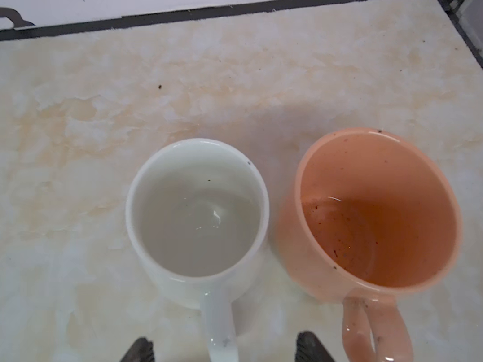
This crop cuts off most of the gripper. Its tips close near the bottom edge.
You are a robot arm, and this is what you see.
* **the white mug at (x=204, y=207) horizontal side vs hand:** left
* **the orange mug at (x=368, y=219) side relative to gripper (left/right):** right
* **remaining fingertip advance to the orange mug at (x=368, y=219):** 5 inches
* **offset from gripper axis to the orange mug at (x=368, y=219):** 5 inches to the right, 2 inches down
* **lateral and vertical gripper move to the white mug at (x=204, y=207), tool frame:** 1 inch to the left, 2 inches down
